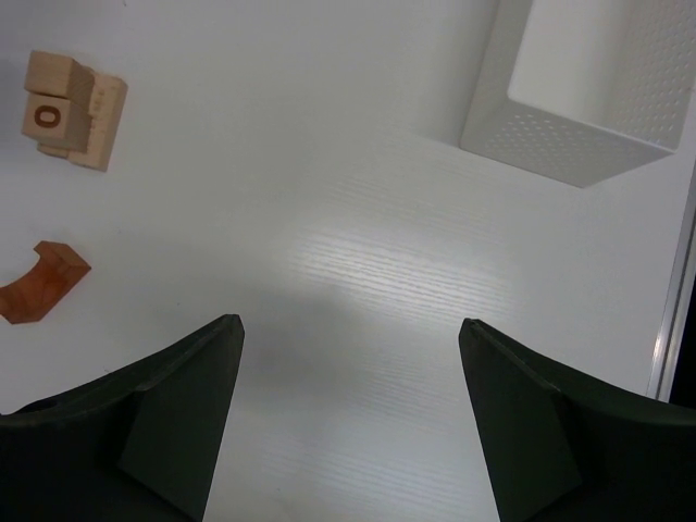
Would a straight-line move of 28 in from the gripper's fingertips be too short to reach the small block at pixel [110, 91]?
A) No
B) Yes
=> A
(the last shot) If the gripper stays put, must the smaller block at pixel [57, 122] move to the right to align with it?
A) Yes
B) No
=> A
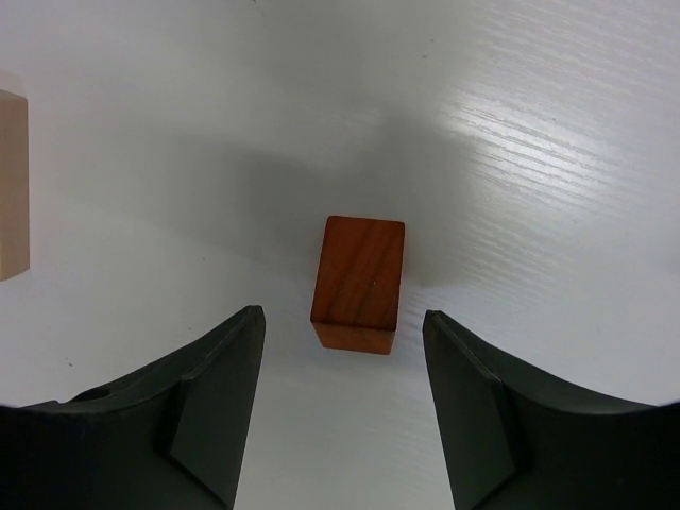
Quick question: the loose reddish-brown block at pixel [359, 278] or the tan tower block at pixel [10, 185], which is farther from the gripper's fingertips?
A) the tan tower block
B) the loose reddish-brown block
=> A
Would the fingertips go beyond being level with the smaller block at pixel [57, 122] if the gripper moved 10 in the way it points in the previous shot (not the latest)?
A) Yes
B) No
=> A
